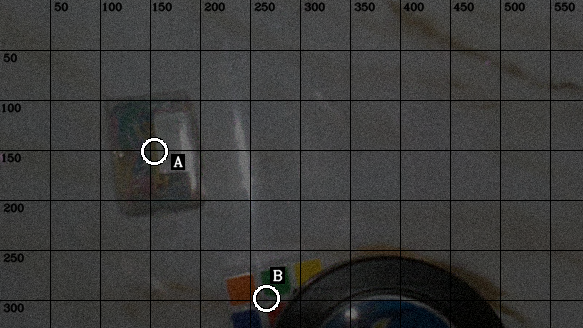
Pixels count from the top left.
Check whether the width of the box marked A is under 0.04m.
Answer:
no
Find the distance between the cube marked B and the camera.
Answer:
approximately 0.359m
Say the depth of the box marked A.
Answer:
approximately 0.397m
